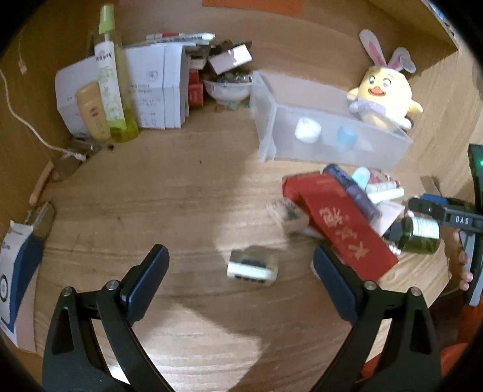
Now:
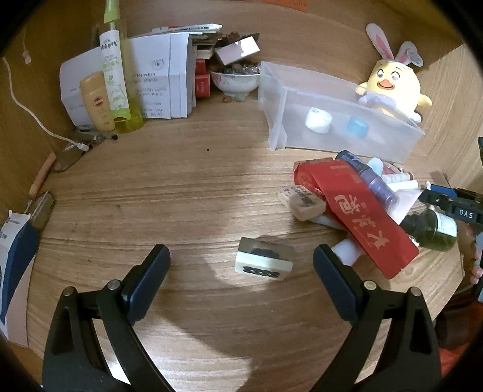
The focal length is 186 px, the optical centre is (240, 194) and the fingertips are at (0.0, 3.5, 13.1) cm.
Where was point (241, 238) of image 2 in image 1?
[232, 249]
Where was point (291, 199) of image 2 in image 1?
[277, 212]
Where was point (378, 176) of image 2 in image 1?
[362, 191]
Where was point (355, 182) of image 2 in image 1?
[339, 196]
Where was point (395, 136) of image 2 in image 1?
[383, 144]
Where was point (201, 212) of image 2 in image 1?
[196, 223]
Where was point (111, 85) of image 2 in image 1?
[106, 97]
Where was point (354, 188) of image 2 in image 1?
[338, 202]
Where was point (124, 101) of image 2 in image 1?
[119, 112]
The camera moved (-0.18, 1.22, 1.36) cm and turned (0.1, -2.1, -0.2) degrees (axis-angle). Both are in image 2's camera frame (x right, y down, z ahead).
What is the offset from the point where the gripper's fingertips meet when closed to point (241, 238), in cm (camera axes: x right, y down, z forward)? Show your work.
In image 1: (232, 249)
Lens distortion: too large to triangulate
Depth by eye: about 11.4 cm
Right of the camera = (x - centre x) * depth / focal length = (241 - 240) * 11.4 / 186 = 0.1 cm
Down from the camera = (y - centre y) * depth / focal length = (238 - 194) * 11.4 / 186 = 2.7 cm
Offset = (right, down, depth) - fingertips = (0.1, 2.7, 11.4) - (0.0, 3.5, 13.1) = (0.1, -0.8, -1.7) cm
If I closed now, would that point be between the fingertips? maybe
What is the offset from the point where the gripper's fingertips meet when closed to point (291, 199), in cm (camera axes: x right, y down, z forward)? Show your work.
In image 1: (277, 212)
Lens distortion: small
Corrected for the turn = (277, 212) rotated by (-0.1, 2.1, 0.2) degrees = (284, 213)
Shift in y = 213 - 199 = 14 px
Pixels from centre = 213 - 194 = 19 px
Depth = (focal length * move down - pixels from centre * move ahead) / shift = (186 * 1.22 - 19 * 1.36) / 14 = (226.92 - 25.84) / 14 = 201.08 / 14 = 14.4 cm
Right of the camera = (x - centre x) * depth / focal length = (291 - 240) * 14.4 / 186 = 3.9 cm
Down from the camera = (y - centre y) * depth / focal length = (199 - 194) * 14.4 / 186 = 0.4 cm
Offset = (right, down, depth) - fingertips = (3.9, 0.4, 14.4) - (0.0, 3.5, 13.1) = (3.9, -3.1, 1.3) cm
If I closed now, would that point be between the fingertips? no
